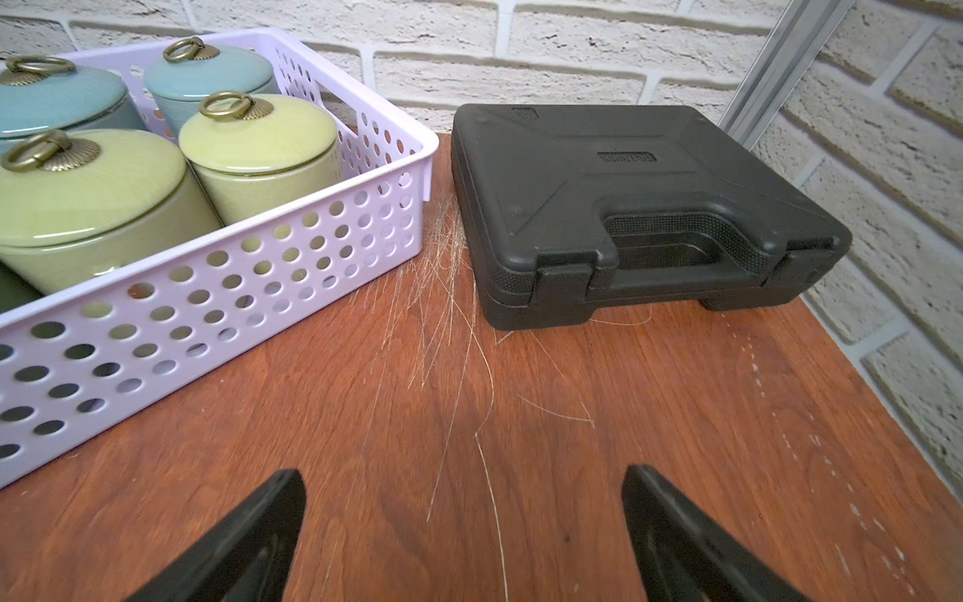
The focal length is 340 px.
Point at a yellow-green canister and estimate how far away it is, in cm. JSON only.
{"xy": [259, 143], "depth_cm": 17.4}
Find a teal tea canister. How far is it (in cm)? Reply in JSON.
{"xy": [198, 69], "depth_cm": 22.6}
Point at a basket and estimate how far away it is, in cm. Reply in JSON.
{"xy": [105, 345], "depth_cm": 14.3}
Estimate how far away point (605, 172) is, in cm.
22.6
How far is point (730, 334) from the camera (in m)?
0.23
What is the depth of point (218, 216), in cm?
19.2
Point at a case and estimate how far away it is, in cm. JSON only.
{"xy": [617, 205], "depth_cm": 20.9}
